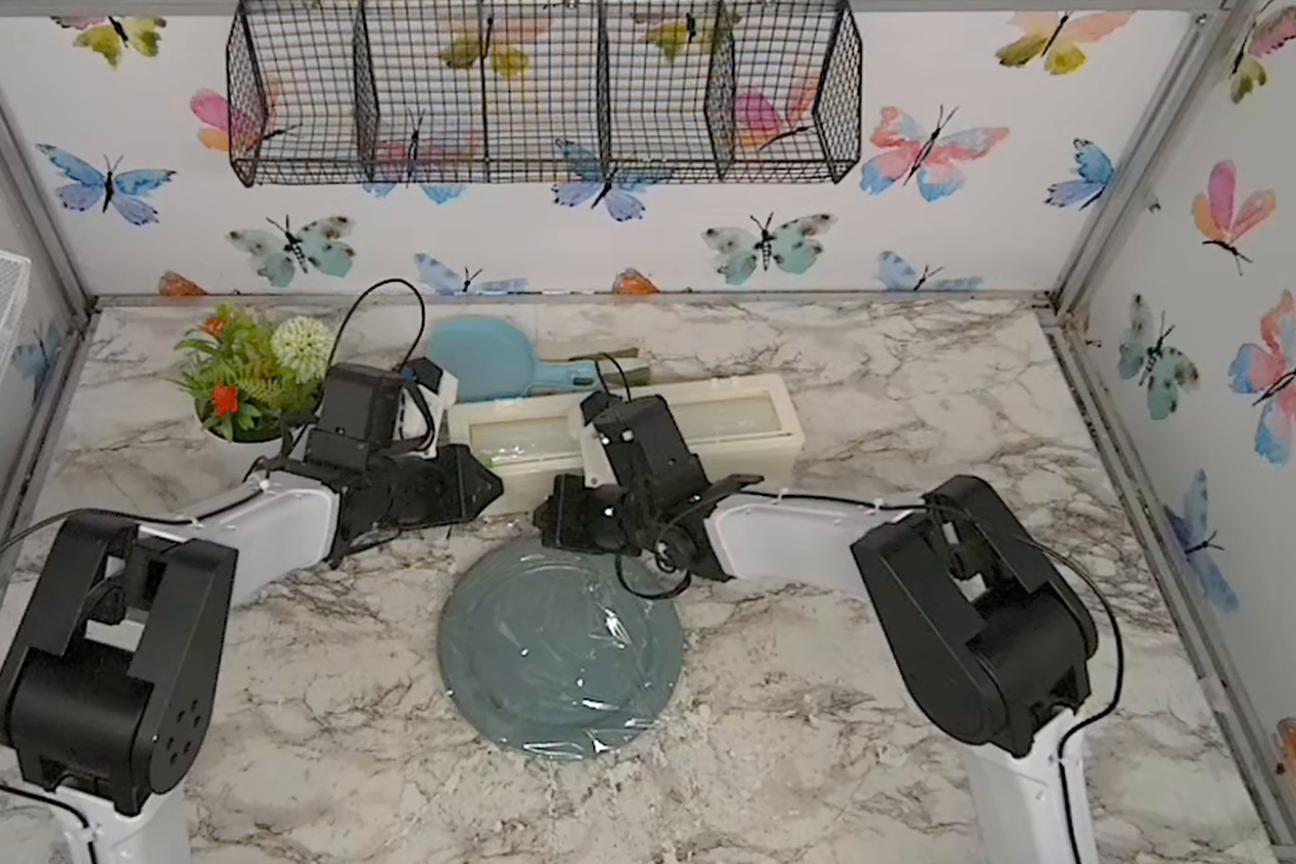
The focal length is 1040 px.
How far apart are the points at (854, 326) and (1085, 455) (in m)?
0.277
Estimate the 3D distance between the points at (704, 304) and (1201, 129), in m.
0.526
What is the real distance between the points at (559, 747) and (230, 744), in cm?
28.4
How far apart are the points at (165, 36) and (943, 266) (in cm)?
90.1
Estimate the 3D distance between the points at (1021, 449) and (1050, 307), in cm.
25.0
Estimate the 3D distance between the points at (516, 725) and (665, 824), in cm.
14.6
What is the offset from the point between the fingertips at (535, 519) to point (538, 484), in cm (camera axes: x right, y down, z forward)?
0.2, -3.7, -3.8
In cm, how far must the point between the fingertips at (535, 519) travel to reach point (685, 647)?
18.7
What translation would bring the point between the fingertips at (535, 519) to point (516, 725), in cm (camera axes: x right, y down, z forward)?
-1.8, 16.1, -13.0
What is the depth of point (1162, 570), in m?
1.036
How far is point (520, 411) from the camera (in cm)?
103.0
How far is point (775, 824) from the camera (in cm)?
85.7
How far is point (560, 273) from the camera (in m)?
1.243
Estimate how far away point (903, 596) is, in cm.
56.6
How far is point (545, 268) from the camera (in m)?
1.240
